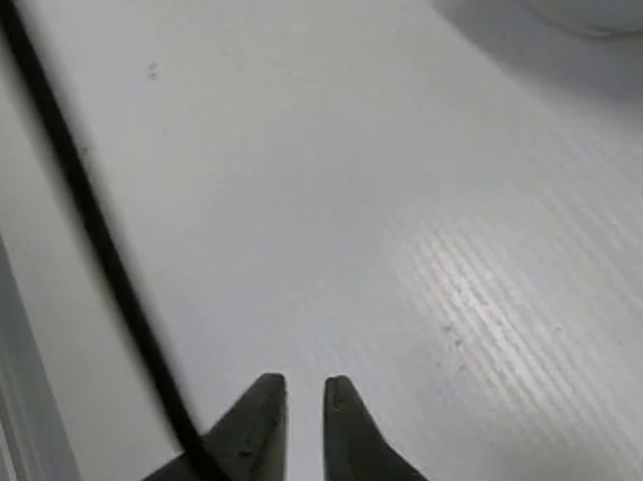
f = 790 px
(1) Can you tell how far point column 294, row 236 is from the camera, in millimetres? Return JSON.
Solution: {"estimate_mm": 253}
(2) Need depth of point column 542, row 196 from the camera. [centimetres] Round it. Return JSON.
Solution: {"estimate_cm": 23}
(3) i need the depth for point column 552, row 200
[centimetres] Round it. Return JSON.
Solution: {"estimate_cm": 23}
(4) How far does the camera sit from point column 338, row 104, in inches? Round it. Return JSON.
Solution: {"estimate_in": 11}
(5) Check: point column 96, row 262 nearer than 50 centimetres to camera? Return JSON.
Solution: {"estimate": true}
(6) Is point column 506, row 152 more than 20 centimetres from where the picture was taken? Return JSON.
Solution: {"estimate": true}
